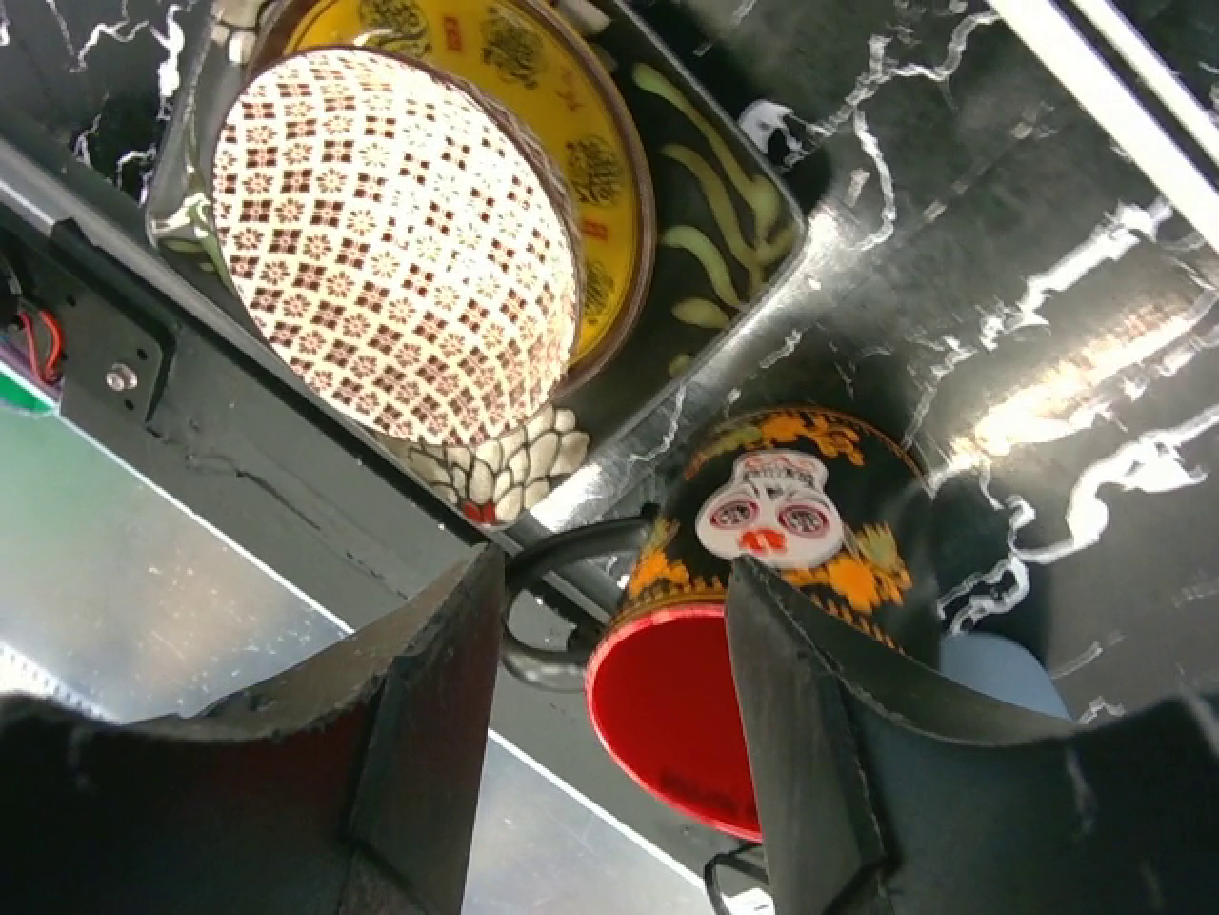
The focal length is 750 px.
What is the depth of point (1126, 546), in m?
0.267
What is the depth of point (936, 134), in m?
0.216
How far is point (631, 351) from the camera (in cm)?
26.1
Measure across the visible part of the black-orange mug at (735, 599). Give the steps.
Physical size ≈ 14.3 cm
Edge pixels: (600, 736), (893, 442)
Size in the image = sqrt((893 - 600)^2 + (736 - 442)^2) = 415 px
